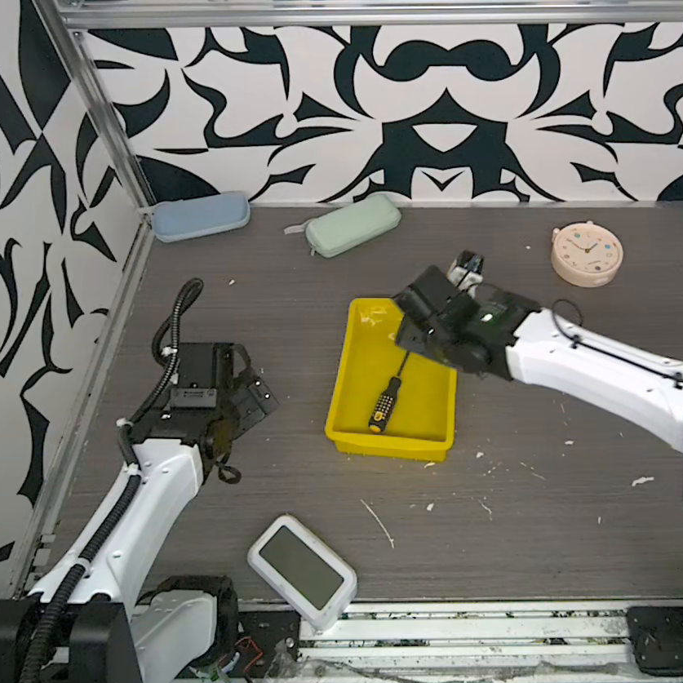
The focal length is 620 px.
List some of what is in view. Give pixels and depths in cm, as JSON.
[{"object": "green pencil case", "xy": [335, 232], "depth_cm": 116.7}, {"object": "white digital display device", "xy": [292, 565], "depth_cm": 77.2}, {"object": "black corrugated cable hose", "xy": [125, 436], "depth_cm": 59.4}, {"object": "blue pencil case", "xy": [178, 220], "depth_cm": 118.8}]
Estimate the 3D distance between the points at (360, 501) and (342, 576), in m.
0.119
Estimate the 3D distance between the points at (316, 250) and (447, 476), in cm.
47.5
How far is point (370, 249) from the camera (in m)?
1.176
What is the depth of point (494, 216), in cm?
122.6
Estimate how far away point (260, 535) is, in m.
0.801
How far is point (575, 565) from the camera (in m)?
0.811
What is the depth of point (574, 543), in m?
0.838
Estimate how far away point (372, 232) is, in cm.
116.9
